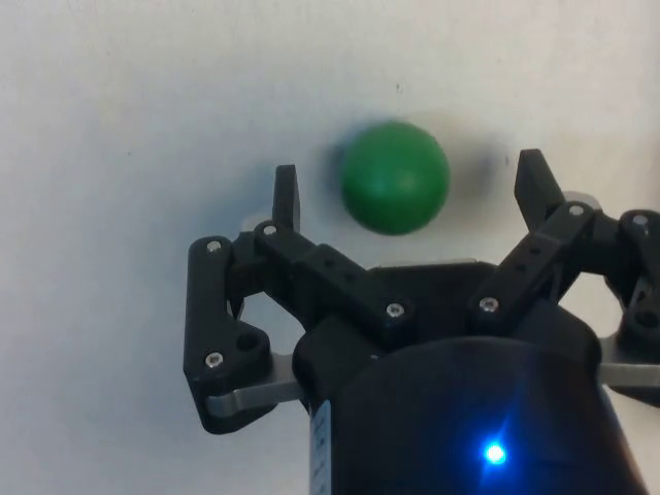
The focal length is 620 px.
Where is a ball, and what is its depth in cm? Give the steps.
Location: (395, 178)
Edge pixels: (380, 121), (408, 233)
Size in the image = sqrt((408 - 380)^2 + (233 - 121)^2) = 115 px
True size ≈ 4.5 cm
Distance from the camera = focal length * true size / size in the image = 620 * 4.5 / 115 = 24.3 cm
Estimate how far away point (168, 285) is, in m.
0.311
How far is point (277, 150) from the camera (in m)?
0.264
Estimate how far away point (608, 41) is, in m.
0.237
